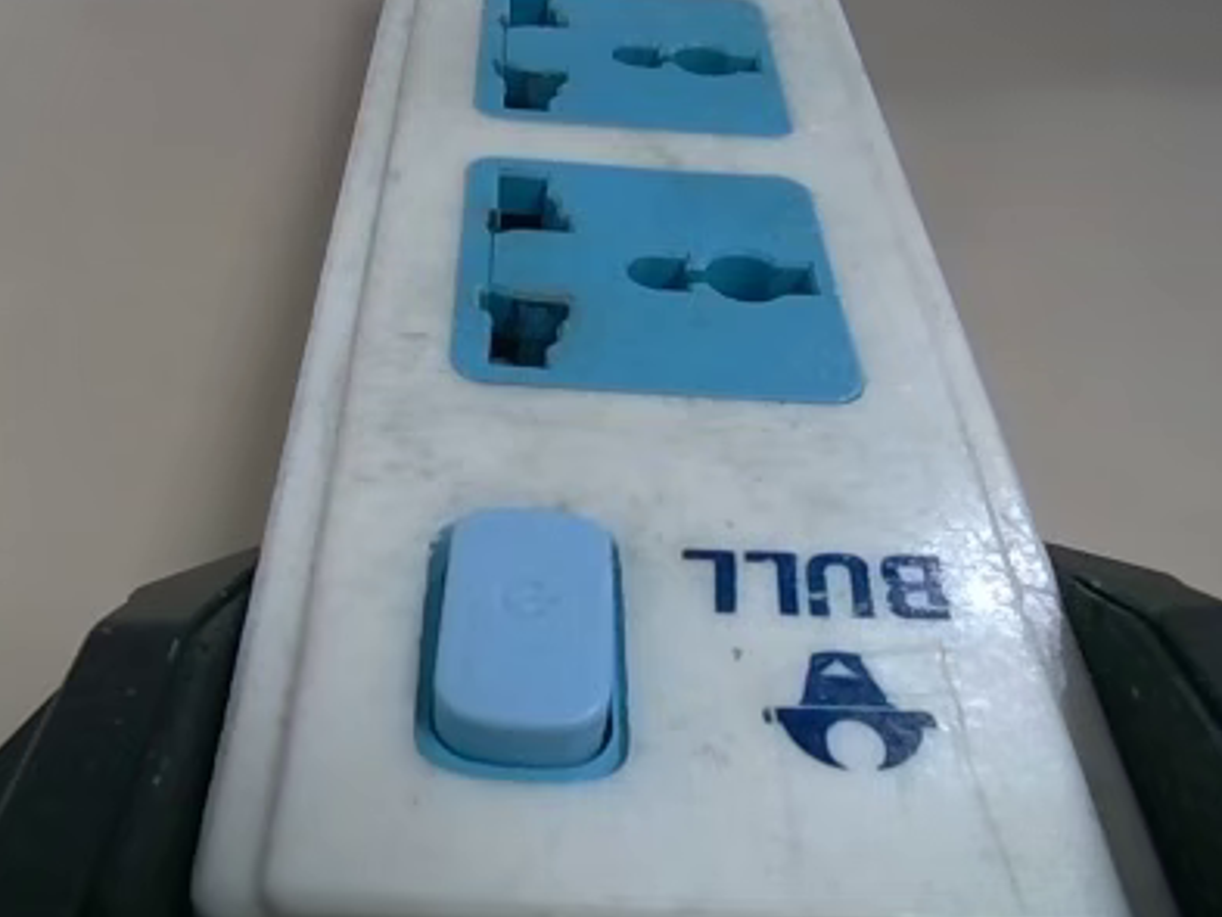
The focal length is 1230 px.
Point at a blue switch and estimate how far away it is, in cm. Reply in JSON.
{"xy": [523, 620], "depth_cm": 7.6}
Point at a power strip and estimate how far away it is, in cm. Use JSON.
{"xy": [670, 778], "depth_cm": 7.2}
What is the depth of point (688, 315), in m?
0.105
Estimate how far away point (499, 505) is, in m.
0.087
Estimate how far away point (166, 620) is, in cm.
7.9
